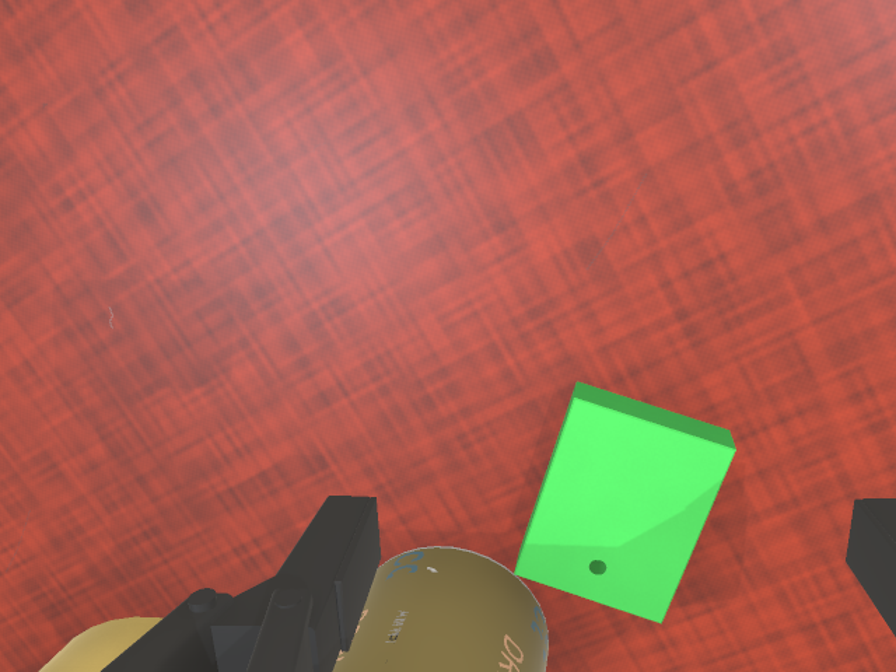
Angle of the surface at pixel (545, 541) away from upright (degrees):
90
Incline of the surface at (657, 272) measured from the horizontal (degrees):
0
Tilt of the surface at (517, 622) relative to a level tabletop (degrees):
90
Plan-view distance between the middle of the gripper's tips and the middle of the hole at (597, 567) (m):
0.04
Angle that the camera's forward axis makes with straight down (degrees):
21
